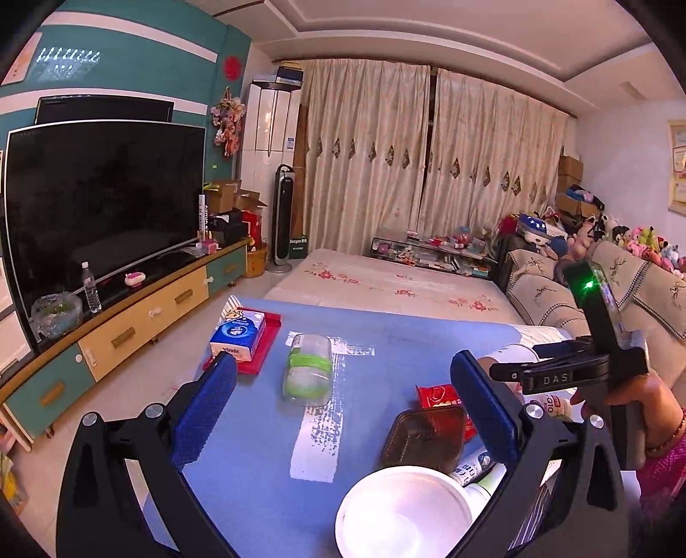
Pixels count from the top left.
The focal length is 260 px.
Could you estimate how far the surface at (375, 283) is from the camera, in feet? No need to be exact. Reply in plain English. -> 6 ft or so.
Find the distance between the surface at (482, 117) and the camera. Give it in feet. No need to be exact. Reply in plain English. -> About 7 ft.
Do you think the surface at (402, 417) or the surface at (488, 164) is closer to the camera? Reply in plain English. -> The surface at (402, 417).
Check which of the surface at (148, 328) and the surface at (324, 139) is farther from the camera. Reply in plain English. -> Farther: the surface at (324, 139)
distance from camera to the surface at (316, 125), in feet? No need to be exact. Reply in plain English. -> Looks like 8 ft.
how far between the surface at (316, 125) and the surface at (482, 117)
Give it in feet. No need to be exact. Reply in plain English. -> 6 ft
